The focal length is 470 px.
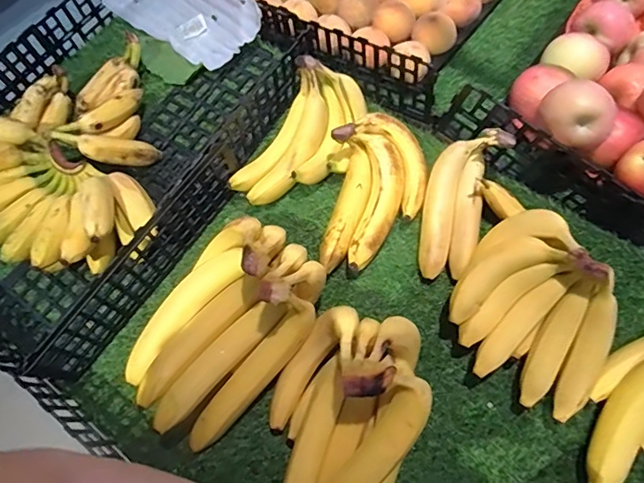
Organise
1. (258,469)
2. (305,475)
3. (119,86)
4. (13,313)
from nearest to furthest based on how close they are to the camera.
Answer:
1. (305,475)
2. (258,469)
3. (13,313)
4. (119,86)

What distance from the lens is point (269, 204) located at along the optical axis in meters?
0.684

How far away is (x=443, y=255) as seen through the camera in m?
0.619

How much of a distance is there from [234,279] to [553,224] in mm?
379

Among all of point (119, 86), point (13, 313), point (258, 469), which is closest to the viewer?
point (258, 469)

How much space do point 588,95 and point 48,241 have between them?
672mm

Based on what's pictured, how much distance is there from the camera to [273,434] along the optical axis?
57.0cm

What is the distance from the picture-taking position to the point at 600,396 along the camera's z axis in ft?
1.800

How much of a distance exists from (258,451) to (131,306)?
0.251 metres

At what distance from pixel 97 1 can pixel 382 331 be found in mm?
722

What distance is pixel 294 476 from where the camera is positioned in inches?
19.72

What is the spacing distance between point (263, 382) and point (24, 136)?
0.481 meters

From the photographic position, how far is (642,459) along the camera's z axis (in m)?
0.541

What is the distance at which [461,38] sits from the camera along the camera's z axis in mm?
735

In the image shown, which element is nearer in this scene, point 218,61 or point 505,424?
point 505,424

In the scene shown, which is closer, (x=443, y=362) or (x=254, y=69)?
(x=443, y=362)

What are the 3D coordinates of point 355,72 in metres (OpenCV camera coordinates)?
(0.050, -0.259, 0.716)

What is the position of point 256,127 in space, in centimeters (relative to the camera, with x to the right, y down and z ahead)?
(-9.8, -17.0, 69.3)

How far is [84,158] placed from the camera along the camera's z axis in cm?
63.3

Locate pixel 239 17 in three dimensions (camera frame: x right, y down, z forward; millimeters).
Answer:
(-135, -365, 753)

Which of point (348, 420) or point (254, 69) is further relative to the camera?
point (254, 69)

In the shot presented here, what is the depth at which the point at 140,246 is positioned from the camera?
56.7cm
